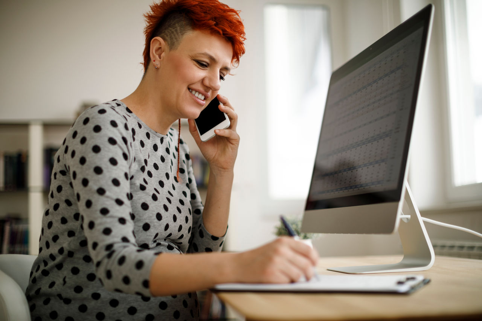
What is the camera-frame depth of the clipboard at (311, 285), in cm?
59.6
